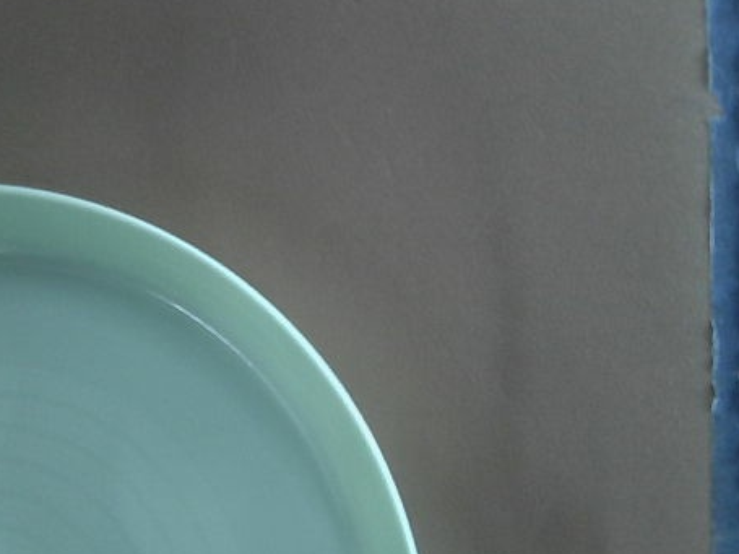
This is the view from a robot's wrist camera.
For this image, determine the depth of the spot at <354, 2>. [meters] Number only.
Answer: 0.173
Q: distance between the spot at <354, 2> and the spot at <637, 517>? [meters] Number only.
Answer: 0.127
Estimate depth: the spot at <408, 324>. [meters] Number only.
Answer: 0.163
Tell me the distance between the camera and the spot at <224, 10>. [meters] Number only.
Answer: 0.172
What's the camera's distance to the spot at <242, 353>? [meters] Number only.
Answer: 0.156
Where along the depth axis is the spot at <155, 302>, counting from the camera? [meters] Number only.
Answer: 0.156
